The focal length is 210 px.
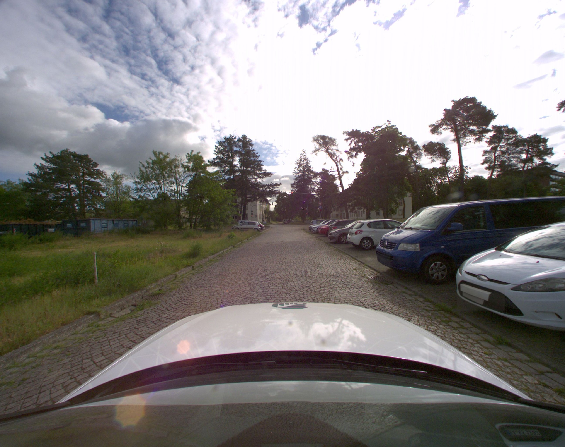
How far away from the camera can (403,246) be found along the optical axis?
5.37 meters

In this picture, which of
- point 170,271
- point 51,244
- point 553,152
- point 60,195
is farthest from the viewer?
point 60,195

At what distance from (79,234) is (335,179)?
130ft

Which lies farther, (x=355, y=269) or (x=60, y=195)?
(x=60, y=195)

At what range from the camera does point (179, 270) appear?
6.72 m

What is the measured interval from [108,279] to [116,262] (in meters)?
1.09

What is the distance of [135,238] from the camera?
18.7 metres

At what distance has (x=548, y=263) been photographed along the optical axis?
9.61 ft

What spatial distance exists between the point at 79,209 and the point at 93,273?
5947cm

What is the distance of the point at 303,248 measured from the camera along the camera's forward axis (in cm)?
1116

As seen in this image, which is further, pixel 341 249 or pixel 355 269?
pixel 341 249

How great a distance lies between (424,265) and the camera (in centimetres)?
498

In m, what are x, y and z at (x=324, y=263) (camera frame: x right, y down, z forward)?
(1.29, 1.40, 7.22)

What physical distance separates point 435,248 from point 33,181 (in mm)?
64001

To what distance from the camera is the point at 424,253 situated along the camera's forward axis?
5017 millimetres

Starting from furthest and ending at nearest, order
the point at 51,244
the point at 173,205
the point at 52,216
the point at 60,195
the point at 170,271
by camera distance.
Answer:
the point at 52,216 > the point at 60,195 > the point at 173,205 > the point at 51,244 > the point at 170,271

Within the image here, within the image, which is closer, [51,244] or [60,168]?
[51,244]

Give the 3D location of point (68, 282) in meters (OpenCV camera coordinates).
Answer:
(-4.89, 1.34, 4.73)

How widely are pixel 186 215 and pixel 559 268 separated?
28882 millimetres

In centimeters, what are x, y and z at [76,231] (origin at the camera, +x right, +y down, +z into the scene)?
(-1916, 82, 1927)

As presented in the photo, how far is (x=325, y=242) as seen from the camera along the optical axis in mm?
14533

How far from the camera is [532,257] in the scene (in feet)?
10.5

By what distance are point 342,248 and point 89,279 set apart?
32.7 feet
